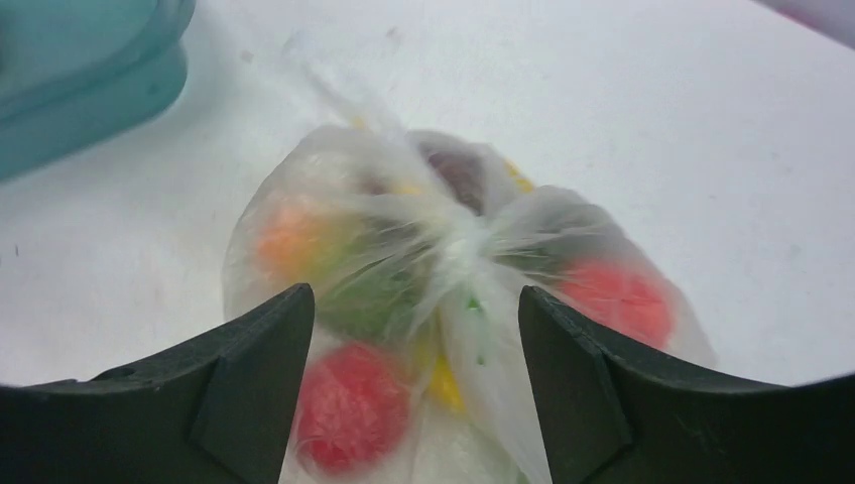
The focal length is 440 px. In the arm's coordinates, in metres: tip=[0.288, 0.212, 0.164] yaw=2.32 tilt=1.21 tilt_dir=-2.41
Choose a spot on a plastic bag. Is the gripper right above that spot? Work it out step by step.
Plastic bag: pixel (393, 217)
Spot straight below the gripper: (406, 330)
Gap right in the picture ≈ -0.008 m
Gap up in the picture ≈ 0.056 m
Picture right, in the arm's axes = (cos(yaw), sin(yaw)) = (cos(2.32), sin(2.32)) = (-0.681, 0.732)
Picture up, in the arm's axes = (-sin(yaw), cos(yaw)) = (-0.732, -0.681)
Move = gap right × picture right + gap up × picture up = -0.008 × (-0.681, 0.732) + 0.056 × (-0.732, -0.681) = (-0.036, -0.044) m
Target = tip + move = (0.288, 0.212) + (-0.036, -0.044) = (0.252, 0.168) m
Distance to move = √((-0.036)² + (-0.044)²) = 0.057 m
Lined up (within 0.02 m)? 0.057 ≥ 0.02, so no
